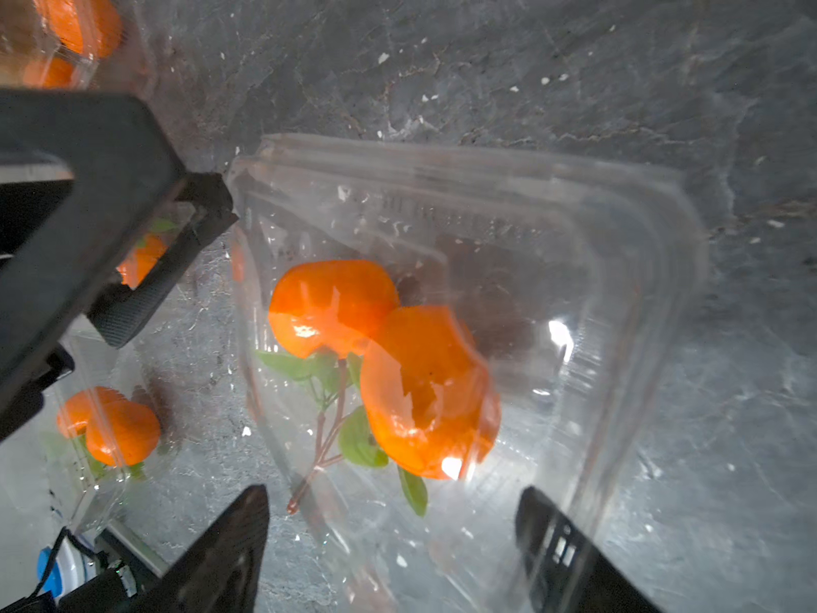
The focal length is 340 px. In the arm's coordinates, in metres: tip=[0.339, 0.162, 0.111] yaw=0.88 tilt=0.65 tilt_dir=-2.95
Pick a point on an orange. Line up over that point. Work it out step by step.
Orange: at (420, 424)
Going straight down, the gripper lands at: (454, 443)
Error right in the picture ≈ -0.012 m
Error up in the picture ≈ 0.007 m
Picture right, in the arm's axes = (cos(yaw), sin(yaw)) = (cos(0.88), sin(0.88)) = (0.637, 0.771)
Picture up, in the arm's axes = (-sin(yaw), cos(yaw)) = (-0.771, 0.637)
Move = error right · picture right + error up · picture up = -0.012 · (0.637, 0.771) + 0.007 · (-0.771, 0.637) = (-0.013, -0.005) m
Goal = tip + move = (0.339, 0.162) + (-0.013, -0.005) = (0.326, 0.157) m
Distance to move = √((-0.013)² + (-0.005)²) = 0.014 m
Lined up to begin with (within 0.02 m)? 0.014 < 0.02, so yes
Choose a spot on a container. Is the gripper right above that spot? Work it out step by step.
Container: at (559, 290)
Going straight down, the gripper lands at: (454, 443)
Error right in the picture ≈ 0.029 m
Error up in the picture ≈ 0.054 m
Picture right, in the arm's axes = (cos(yaw), sin(yaw)) = (cos(0.88), sin(0.88)) = (0.637, 0.771)
Picture up, in the arm's axes = (-sin(yaw), cos(yaw)) = (-0.771, 0.637)
Move = error right · picture right + error up · picture up = 0.029 · (0.637, 0.771) + 0.054 · (-0.771, 0.637) = (-0.023, 0.057) m
Goal = tip + move = (0.339, 0.162) + (-0.023, 0.057) = (0.316, 0.219) m
Distance to move = √((-0.023)² + 0.057²) = 0.061 m
Lined up (within 0.02 m)? 0.061 ≥ 0.02, so no
